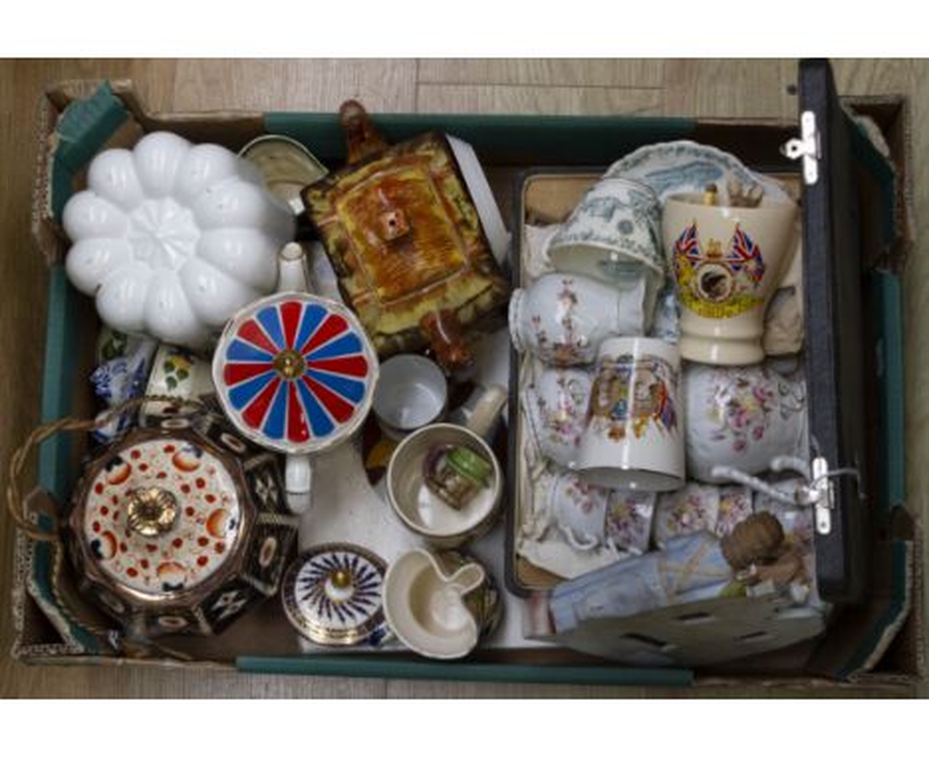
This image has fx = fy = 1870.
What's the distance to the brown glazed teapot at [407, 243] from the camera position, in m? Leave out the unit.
1.425
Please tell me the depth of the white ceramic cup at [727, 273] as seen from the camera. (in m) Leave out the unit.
1.254
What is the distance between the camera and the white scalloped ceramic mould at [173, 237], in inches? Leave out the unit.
55.9
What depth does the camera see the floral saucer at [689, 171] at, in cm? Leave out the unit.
135.6
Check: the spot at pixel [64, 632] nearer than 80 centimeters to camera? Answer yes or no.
no
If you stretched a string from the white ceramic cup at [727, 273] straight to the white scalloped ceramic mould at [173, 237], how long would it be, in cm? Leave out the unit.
43.3
